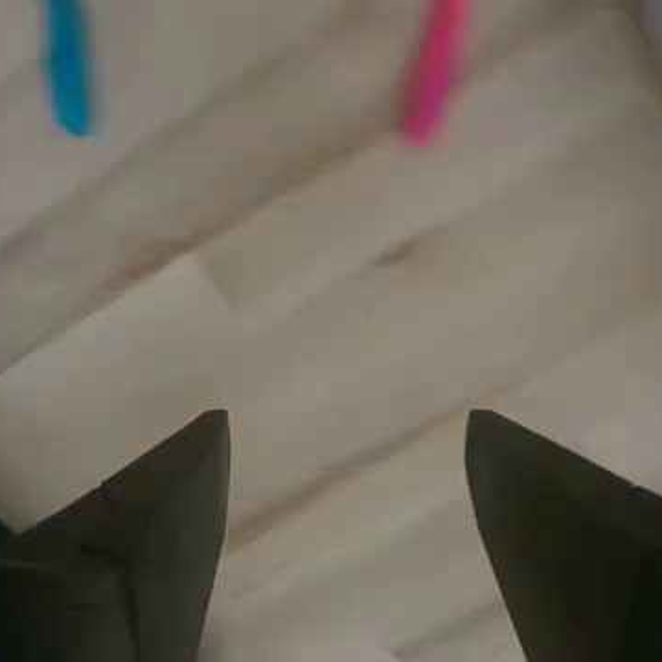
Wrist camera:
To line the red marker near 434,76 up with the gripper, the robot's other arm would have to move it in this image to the left.
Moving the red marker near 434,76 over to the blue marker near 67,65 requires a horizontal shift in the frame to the left.
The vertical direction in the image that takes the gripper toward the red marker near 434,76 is up.
